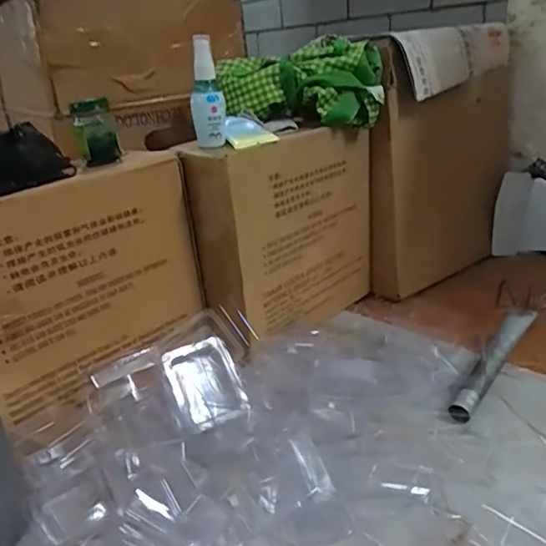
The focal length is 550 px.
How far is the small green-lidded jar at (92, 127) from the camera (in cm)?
60.8
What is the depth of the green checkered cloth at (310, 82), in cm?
74.0
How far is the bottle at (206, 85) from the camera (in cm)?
64.2
